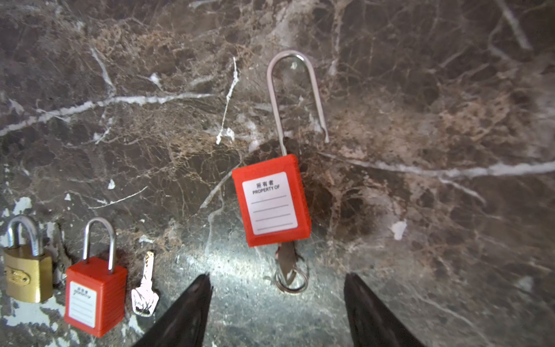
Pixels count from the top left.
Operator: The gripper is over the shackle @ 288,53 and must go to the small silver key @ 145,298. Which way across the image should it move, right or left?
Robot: left
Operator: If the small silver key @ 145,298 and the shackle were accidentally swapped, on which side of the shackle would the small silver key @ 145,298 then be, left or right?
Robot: right
